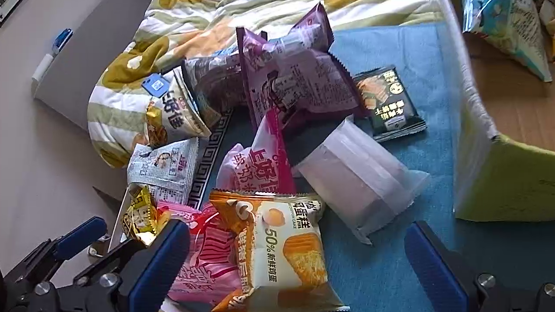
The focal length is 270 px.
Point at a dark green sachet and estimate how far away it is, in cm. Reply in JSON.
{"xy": [391, 104], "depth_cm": 24.1}
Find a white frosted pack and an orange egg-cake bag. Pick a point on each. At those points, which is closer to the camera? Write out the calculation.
White frosted pack: pixel (360, 183), depth ≈ 19.6 cm
Orange egg-cake bag: pixel (290, 257), depth ≈ 16.5 cm
Comparison: 16.5 < 19.6
Closer to the camera: orange egg-cake bag
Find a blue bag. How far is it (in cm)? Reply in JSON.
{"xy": [504, 21], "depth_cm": 17.0}
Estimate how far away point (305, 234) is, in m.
0.18
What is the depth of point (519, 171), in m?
0.08
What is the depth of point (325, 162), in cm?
21.8
